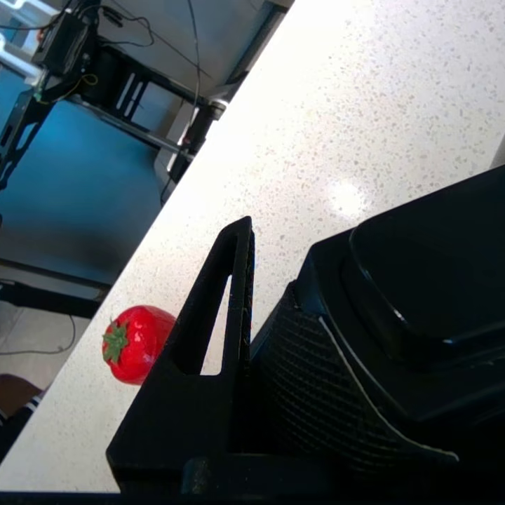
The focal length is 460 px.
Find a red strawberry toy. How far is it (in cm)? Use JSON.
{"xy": [137, 344], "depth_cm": 42.1}
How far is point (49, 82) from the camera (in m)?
1.017
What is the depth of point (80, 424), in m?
0.539
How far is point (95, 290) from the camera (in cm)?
196.6
